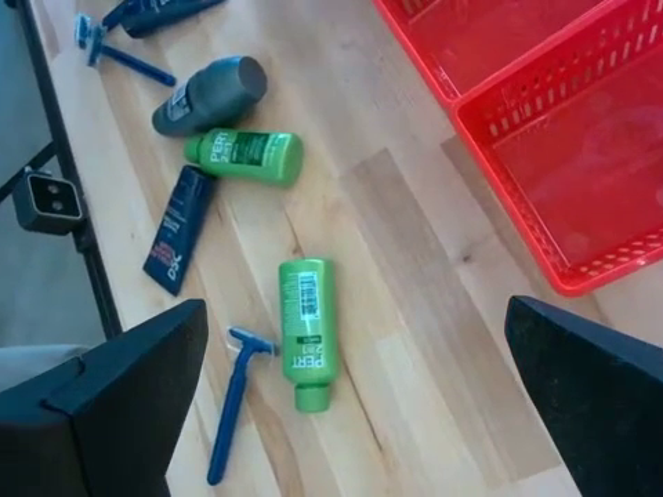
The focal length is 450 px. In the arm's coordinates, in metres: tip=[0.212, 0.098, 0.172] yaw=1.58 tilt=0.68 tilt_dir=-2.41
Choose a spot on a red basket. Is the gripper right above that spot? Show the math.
Red basket: at (613, 129)
Going straight down, the gripper lands at: (487, 313)
Gap right in the image: about 0.073 m
Gap up in the image: about 0.103 m
Image right, in the arm's axes = (cos(yaw), sin(yaw)) = (cos(1.58), sin(1.58)) = (-0.009, 1.000)
Image up, in the arm's axes = (-sin(yaw), cos(yaw)) = (-1.000, -0.009)
Move = gap right * image right + gap up * image up = 0.073 * (-0.009, 1.000) + 0.103 * (-1.000, -0.009) = (-0.104, 0.072) m
Goal = tip + move = (0.212, 0.098) + (-0.104, 0.072) = (0.108, 0.170) m
Distance to move = sqrt((-0.104)^2 + 0.072^2) = 0.126 m
Lined up (within 0.02 m)? 0.126 >= 0.02, so no
